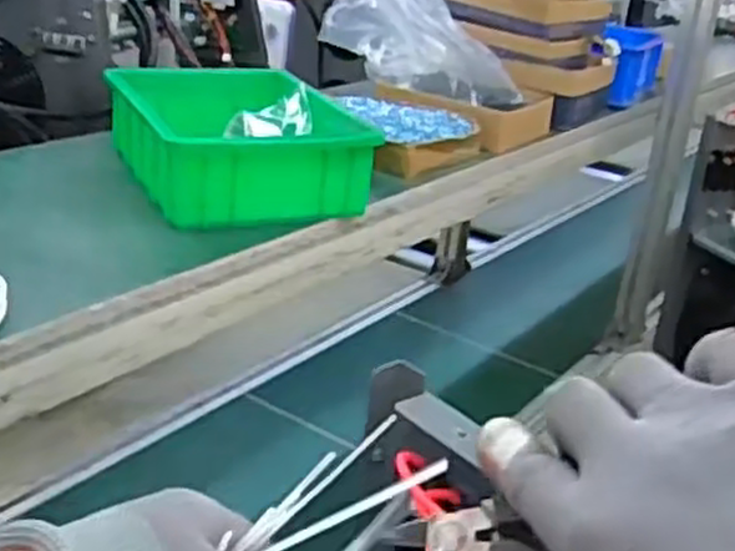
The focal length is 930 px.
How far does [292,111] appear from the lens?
2.836 ft

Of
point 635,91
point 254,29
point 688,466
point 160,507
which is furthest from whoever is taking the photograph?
point 254,29

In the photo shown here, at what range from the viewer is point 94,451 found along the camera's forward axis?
1.11m

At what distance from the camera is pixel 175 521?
0.30 meters

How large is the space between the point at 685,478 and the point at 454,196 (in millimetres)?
711

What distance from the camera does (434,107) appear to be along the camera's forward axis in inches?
39.55

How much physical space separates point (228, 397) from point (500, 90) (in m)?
0.55

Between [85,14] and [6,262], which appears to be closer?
[6,262]

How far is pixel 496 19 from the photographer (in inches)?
44.88

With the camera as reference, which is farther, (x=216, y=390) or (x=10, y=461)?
(x=216, y=390)

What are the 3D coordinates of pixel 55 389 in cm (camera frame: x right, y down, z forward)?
(-19.2, 7.0, 57.5)

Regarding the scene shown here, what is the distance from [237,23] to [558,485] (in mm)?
1456

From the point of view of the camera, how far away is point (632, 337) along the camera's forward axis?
5.016 ft

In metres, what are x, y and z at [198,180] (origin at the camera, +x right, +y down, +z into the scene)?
(-0.126, -0.071, 0.696)

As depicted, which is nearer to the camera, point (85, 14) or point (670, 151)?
point (85, 14)

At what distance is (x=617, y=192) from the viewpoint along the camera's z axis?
7.693 feet

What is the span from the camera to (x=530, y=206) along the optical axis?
6.781 ft

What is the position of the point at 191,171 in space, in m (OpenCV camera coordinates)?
(-0.131, -0.078, 0.693)

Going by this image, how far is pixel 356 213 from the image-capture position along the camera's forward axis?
30.05 inches

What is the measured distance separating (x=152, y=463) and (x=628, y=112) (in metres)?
0.82

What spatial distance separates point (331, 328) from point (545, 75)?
22.35 inches

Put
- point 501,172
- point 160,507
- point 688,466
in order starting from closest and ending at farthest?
point 688,466 → point 160,507 → point 501,172

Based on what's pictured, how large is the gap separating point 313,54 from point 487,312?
0.82 meters
